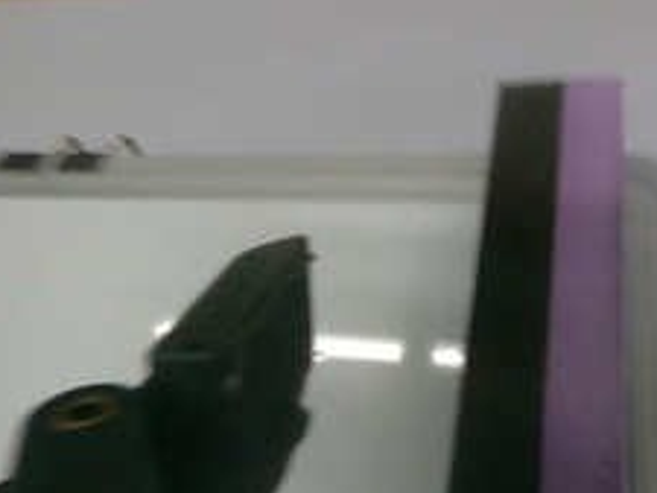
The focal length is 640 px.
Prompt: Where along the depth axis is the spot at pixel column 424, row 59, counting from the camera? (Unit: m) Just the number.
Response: 0.242

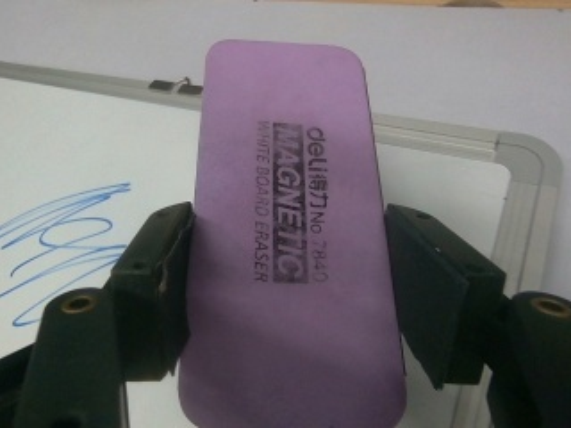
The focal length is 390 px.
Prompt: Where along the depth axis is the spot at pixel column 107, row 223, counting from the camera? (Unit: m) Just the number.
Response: 0.212

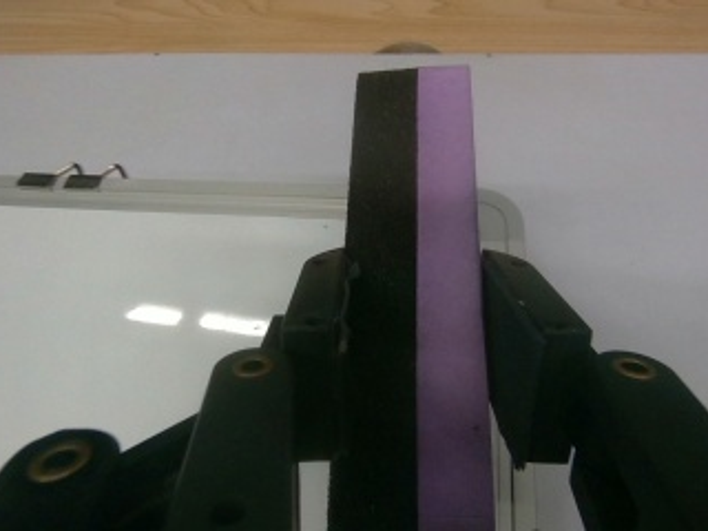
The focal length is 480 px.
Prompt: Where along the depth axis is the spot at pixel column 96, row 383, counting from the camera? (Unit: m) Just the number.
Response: 0.183

